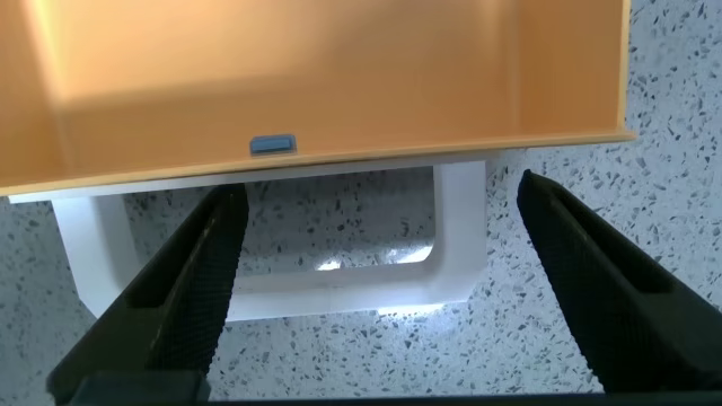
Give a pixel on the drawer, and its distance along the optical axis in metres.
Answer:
(337, 78), 0.146 metres

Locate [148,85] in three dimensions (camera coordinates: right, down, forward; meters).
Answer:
(-0.082, -0.047, 0.145)

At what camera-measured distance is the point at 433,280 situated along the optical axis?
0.427 ft

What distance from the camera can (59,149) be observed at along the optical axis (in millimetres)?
142

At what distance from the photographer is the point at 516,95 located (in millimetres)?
145

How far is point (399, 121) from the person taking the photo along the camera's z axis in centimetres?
14.8

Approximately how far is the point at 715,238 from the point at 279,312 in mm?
197

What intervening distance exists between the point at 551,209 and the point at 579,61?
0.048 meters

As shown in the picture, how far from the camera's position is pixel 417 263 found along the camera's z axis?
0.441 ft

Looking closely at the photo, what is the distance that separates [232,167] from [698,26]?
190 millimetres

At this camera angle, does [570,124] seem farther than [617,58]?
Yes

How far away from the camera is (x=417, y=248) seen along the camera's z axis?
0.547 feet

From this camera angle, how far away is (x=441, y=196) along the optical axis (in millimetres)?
129

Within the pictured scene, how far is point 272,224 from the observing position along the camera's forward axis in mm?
165

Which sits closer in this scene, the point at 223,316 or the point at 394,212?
the point at 223,316

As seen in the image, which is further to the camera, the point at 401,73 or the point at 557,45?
the point at 401,73

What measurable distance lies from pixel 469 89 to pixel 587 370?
0.493 feet

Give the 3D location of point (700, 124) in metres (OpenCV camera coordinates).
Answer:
(0.149, -0.033, 0.155)
